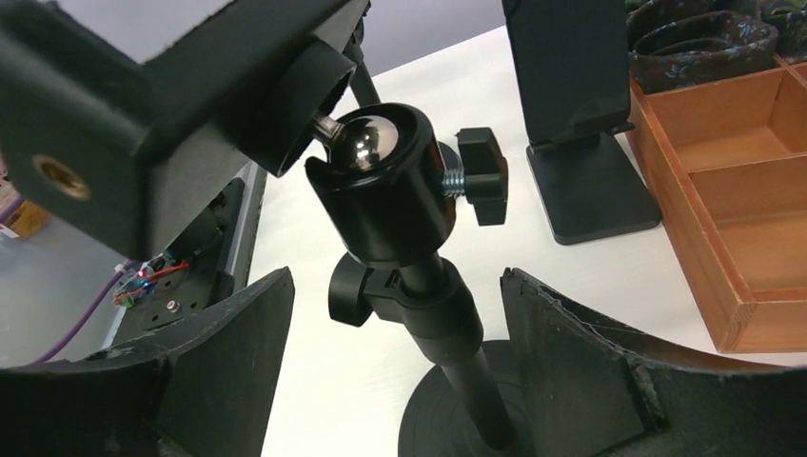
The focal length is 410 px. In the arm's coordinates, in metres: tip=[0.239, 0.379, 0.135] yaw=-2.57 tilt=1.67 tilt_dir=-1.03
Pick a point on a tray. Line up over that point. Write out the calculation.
Tray: at (718, 137)
Spot straight below the gripper: (457, 399)
Offset right in the image ≈ 0.214 m
Offset up in the image ≈ 0.169 m
Image right, in the arm's axes = (cos(yaw), sin(yaw)) = (cos(-2.57), sin(-2.57)) = (-0.841, -0.541)
Image up, in the arm's axes = (-sin(yaw), cos(yaw)) = (0.541, -0.841)
Move = offset right × image right + offset up × image up = 0.214 × (-0.841, -0.541) + 0.169 × (0.541, -0.841) = (-0.089, -0.258) m
Goal = tip + move = (0.239, 0.379) + (-0.089, -0.258) = (0.150, 0.121) m
Distance to move = √((-0.089)² + (-0.258)²) = 0.273 m
Lined up before the move (within 0.02 m)? 0.273 ≥ 0.02, so no
